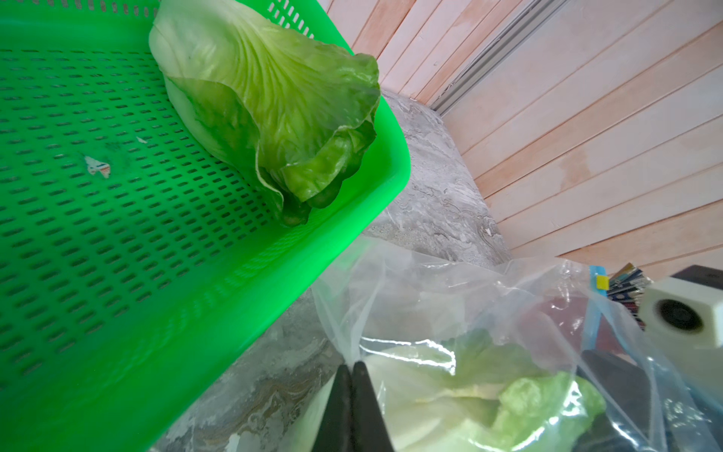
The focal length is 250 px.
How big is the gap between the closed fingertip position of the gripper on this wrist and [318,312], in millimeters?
123

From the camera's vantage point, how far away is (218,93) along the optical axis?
160mm

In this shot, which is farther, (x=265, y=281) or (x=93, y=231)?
(x=93, y=231)

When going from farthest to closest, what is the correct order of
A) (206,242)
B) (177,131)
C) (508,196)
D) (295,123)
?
(508,196)
(177,131)
(206,242)
(295,123)

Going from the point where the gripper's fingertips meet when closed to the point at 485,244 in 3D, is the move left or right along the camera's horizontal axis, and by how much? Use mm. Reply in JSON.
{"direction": "right", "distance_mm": 254}

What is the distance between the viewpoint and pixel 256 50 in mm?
157

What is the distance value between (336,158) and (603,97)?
0.618 meters

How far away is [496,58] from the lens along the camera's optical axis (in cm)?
57.3

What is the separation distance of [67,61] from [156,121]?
0.059 meters

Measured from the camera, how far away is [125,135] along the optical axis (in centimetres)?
17.6

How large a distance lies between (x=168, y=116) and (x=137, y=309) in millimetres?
142

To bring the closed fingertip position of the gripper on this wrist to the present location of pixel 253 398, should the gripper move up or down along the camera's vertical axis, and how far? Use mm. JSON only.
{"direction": "down", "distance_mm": 52}

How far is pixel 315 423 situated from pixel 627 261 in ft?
2.155

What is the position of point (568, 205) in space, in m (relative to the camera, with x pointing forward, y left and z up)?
(0.546, -0.460, 0.051)

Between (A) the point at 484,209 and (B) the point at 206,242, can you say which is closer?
(B) the point at 206,242

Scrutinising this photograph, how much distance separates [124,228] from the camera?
0.156m

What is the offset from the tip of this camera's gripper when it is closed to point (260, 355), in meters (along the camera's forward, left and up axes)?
(0.083, 0.066, -0.031)

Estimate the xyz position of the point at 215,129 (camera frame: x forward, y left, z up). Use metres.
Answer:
(0.170, 0.094, 0.064)

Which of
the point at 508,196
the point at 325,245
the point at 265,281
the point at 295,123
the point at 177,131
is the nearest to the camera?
the point at 265,281

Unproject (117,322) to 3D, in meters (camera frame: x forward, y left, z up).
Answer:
(0.137, 0.130, -0.046)

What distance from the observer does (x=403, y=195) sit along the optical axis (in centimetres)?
38.1

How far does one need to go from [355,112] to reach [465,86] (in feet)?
1.963

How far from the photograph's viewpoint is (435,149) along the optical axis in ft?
1.739

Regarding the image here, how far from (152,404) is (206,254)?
0.402ft

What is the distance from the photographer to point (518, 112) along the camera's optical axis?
0.579 meters

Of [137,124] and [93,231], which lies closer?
[93,231]

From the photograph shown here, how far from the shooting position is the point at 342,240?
0.135 meters
